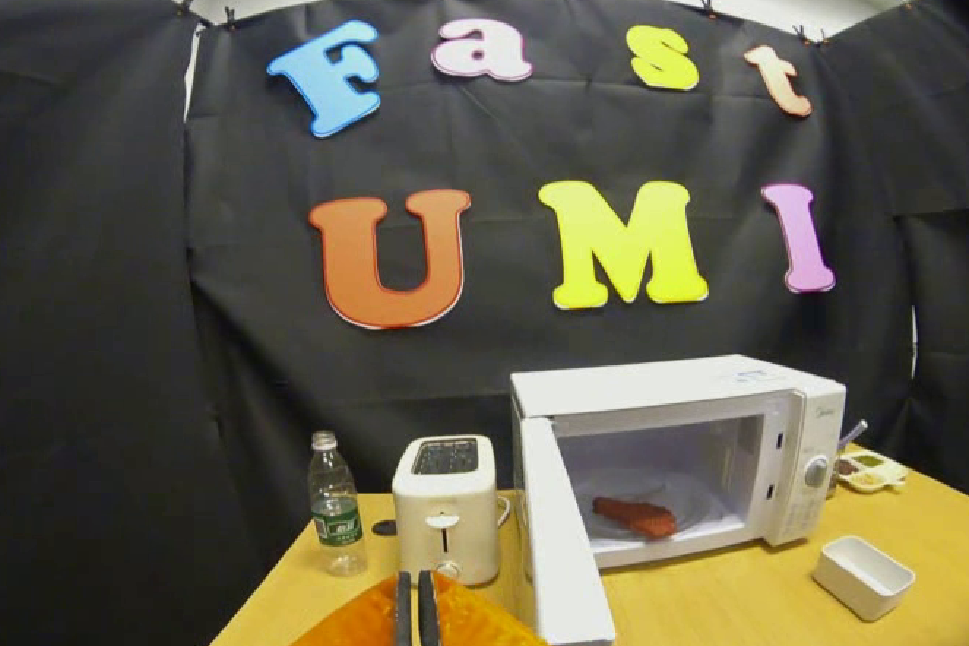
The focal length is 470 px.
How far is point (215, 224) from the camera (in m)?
0.80
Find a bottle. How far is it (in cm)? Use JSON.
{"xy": [328, 478], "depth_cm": 51.8}
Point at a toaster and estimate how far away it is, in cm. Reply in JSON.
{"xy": [445, 490], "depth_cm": 47.5}
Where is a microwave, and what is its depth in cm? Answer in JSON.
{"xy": [671, 449], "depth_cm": 63.7}
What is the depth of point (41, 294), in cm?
51.9
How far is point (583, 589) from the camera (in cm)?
15.6
